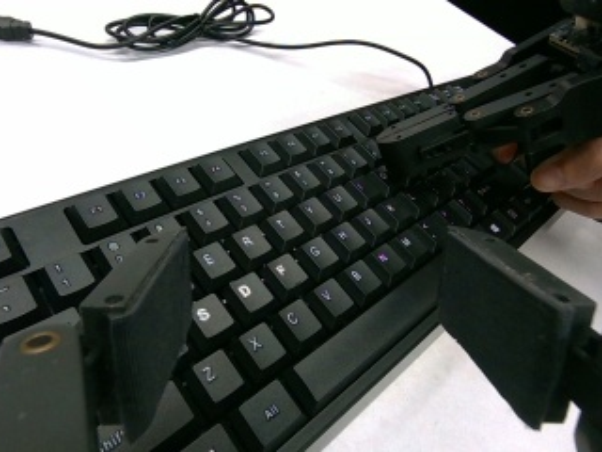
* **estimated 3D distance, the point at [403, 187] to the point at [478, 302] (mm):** 149
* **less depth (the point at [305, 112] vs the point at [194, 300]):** point at [194, 300]
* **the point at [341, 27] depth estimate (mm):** 391
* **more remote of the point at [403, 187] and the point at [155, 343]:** point at [403, 187]
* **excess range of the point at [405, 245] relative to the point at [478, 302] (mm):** 110
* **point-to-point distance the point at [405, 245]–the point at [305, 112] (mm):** 132
